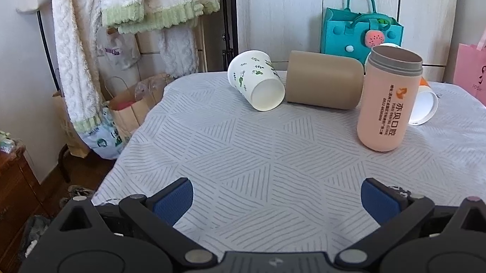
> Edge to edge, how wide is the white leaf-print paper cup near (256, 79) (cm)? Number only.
5.9
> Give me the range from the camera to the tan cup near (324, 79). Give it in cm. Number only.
34.0
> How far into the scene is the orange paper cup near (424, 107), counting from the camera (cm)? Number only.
32.2
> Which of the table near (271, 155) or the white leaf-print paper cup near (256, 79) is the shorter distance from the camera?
table
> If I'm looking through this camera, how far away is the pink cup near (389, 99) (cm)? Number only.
24.5
